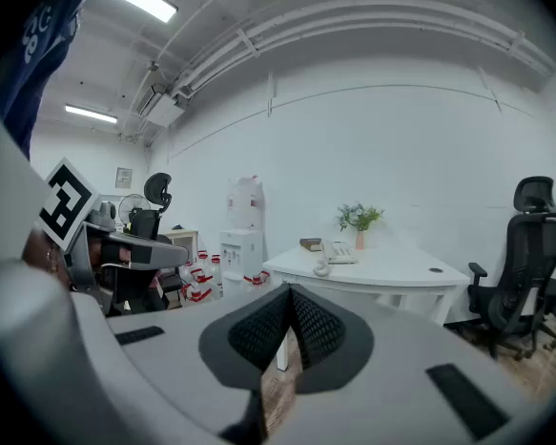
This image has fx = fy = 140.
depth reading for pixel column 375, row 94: 0.83 meters
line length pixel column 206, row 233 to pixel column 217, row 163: 0.97 meters
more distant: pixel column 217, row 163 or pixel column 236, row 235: Pixel column 217, row 163
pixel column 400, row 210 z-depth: 0.84 meters
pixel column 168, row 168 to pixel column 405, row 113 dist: 4.07 meters
